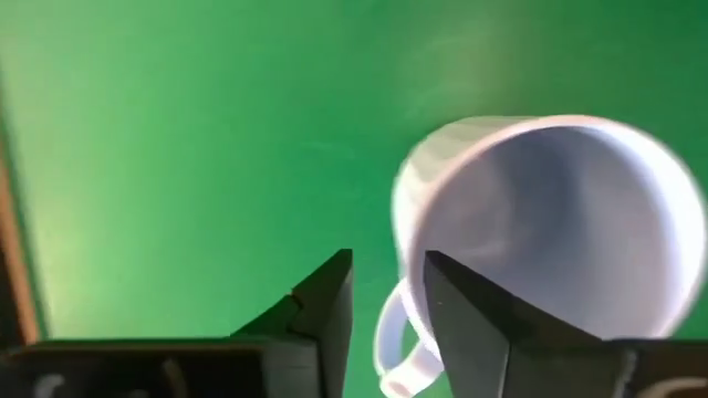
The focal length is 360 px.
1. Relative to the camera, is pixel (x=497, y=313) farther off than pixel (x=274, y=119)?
No
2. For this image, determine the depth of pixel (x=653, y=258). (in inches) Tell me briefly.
4.5 inches from the camera.
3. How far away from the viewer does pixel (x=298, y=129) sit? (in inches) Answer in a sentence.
The depth is 7.4 inches.
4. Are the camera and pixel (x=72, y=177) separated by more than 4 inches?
Yes
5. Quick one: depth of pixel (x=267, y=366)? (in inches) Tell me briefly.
1.4 inches, roughly.
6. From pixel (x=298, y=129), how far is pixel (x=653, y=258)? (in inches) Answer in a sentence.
My estimate is 6.2 inches.
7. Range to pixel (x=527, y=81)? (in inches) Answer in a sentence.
Pixel (x=527, y=81) sits about 6.9 inches away.
